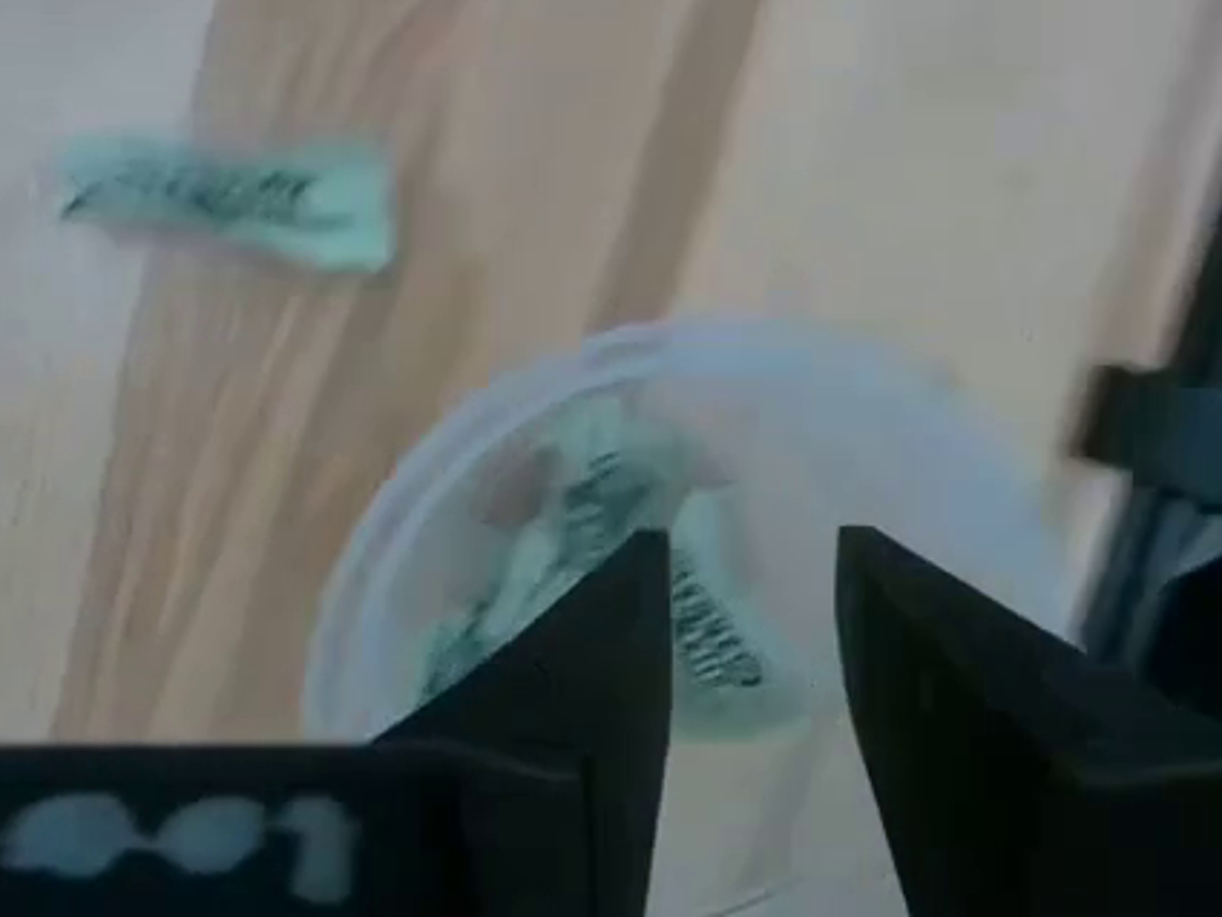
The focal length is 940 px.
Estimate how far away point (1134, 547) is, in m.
0.24
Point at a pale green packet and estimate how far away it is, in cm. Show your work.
Pixel: (300, 202)
Opposite edges: (66, 200), (388, 209)
Span in the image = sqrt((388 - 66)^2 + (209 - 200)^2) = 322 px
Physical span: about 6.0 cm
Distance from the camera = focal length * physical span / span in the image = 940 * 6.0 / 322 = 17.5 cm
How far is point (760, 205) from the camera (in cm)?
21.2
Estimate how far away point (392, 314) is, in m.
0.19
